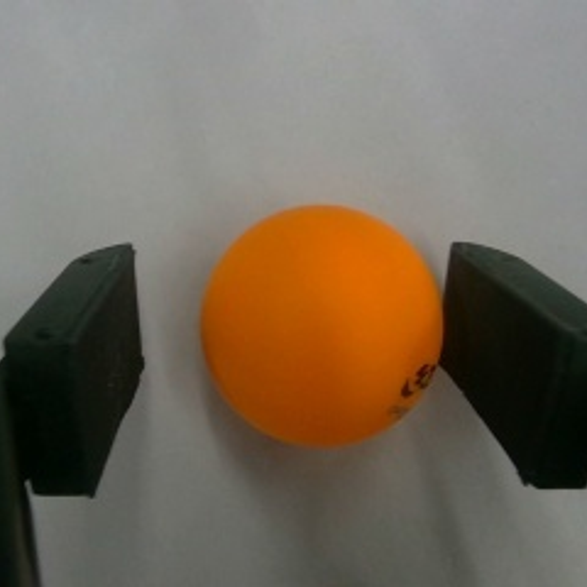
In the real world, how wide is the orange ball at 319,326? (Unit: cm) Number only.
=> 3.7
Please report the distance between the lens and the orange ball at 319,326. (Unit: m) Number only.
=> 0.075
